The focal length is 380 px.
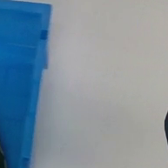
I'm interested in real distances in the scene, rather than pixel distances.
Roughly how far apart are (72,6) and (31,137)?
23.1 centimetres

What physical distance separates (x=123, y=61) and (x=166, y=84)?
0.216 feet

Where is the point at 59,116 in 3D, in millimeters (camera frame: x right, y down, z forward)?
(-33, 41, 491)

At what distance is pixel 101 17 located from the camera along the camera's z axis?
0.530 metres

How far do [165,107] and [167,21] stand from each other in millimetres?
124

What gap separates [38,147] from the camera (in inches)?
18.88

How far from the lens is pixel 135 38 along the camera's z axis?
0.526 metres

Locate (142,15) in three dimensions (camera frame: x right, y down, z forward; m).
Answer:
(0.082, -0.098, 0.536)

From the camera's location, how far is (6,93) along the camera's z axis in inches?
19.34

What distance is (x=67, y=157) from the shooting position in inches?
18.88

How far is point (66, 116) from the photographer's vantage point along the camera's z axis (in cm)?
49.2

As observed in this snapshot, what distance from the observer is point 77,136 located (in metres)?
0.487

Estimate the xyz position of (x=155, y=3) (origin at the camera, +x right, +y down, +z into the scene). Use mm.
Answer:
(102, -117, 542)

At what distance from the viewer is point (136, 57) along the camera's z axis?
51.9 cm

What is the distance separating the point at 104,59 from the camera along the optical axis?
1.690 feet

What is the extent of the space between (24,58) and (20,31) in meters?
0.054
